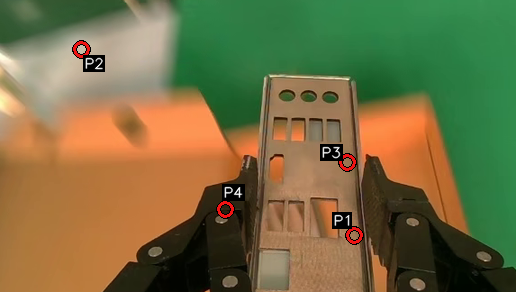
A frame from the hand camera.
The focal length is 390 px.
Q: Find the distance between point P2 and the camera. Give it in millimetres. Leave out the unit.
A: 744
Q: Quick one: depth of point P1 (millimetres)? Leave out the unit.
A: 150
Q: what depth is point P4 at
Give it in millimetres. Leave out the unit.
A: 128
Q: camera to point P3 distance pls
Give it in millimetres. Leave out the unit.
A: 172
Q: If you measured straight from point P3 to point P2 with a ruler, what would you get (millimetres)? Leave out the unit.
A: 697
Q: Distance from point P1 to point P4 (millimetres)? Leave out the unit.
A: 55
